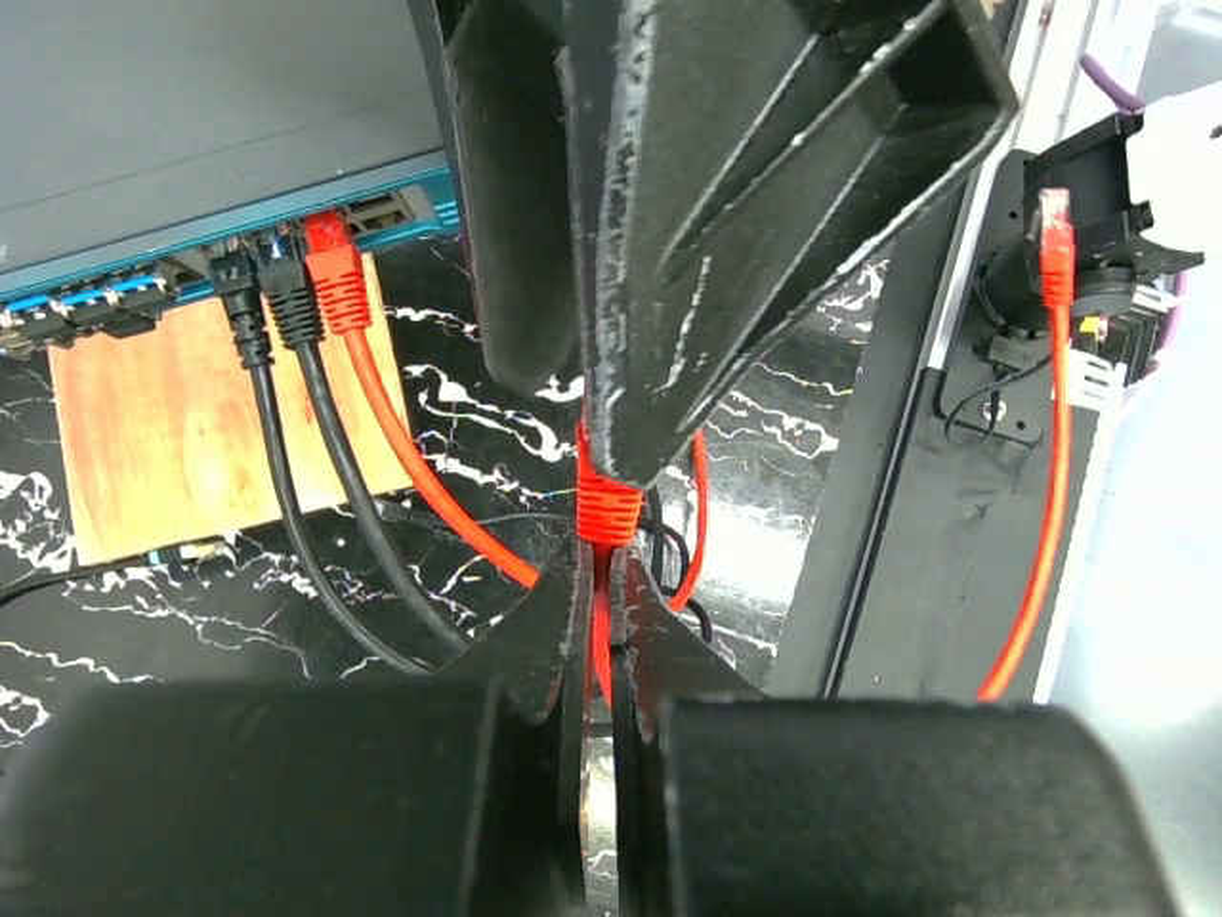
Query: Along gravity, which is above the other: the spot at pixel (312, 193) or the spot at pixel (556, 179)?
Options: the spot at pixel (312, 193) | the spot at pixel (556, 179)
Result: the spot at pixel (556, 179)
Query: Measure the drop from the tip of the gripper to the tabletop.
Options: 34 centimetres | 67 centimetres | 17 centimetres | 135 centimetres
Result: 34 centimetres
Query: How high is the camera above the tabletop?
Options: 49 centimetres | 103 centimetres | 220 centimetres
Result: 49 centimetres
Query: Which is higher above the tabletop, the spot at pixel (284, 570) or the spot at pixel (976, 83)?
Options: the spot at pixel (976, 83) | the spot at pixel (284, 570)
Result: the spot at pixel (976, 83)
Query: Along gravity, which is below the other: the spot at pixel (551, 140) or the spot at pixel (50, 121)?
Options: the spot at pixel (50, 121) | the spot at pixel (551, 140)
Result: the spot at pixel (50, 121)
